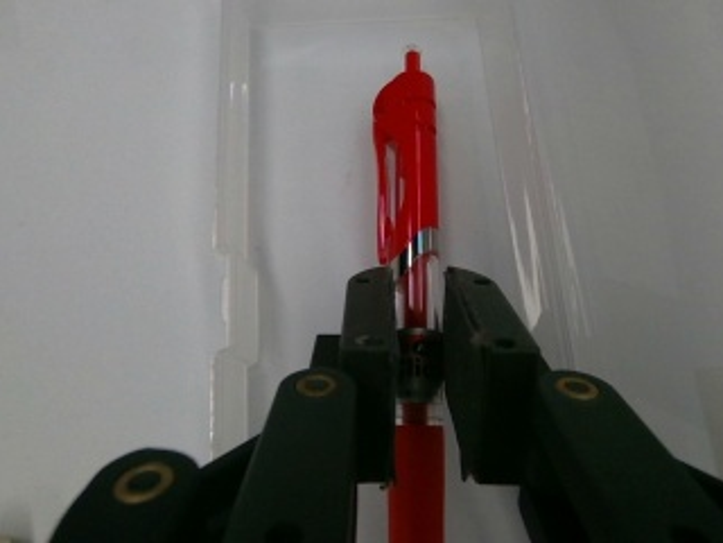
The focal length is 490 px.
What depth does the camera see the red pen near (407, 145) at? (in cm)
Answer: Maybe 9.9 centimeters.
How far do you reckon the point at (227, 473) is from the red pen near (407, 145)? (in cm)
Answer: About 6.8 centimeters, straight-line.
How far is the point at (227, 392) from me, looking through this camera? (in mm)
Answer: About 115 millimeters from the camera.
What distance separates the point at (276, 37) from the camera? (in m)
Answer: 0.141 meters.
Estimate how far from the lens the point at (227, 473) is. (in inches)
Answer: I'd say 2.4 inches.
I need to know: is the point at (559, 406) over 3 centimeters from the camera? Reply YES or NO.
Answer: YES
